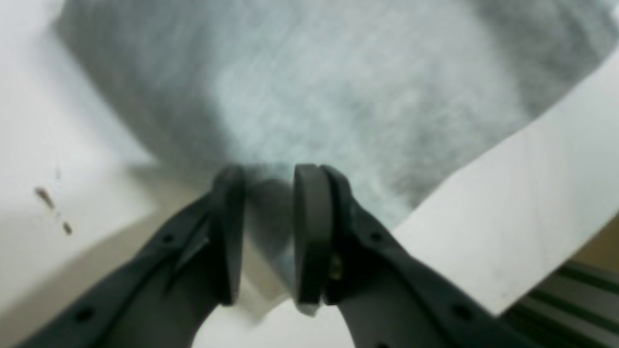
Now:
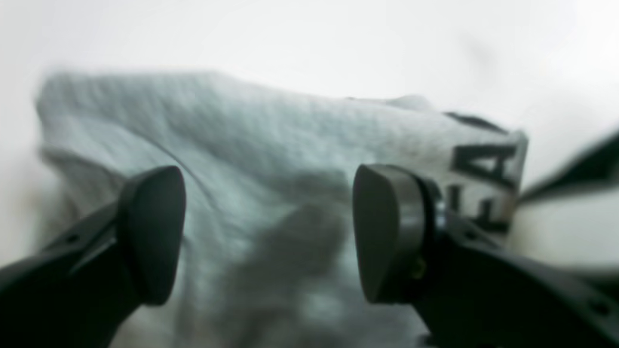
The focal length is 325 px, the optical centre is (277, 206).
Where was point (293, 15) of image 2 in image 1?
out of view
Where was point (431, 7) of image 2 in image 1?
out of view
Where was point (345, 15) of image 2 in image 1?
out of view
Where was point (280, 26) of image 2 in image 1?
out of view
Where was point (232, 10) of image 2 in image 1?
out of view
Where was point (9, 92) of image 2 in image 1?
out of view
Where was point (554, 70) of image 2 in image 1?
out of view
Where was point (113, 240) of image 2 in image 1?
on the gripper
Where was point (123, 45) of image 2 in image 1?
out of view
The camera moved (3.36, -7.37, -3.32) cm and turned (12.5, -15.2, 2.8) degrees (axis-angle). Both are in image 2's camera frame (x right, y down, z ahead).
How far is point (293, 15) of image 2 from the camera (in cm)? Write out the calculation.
Match in image 1: out of view, so can't triangulate
Depth by eye ~ 19.6 cm
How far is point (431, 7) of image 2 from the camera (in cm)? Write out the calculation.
Match in image 1: out of view, so can't triangulate
Depth by eye ~ 18.6 cm
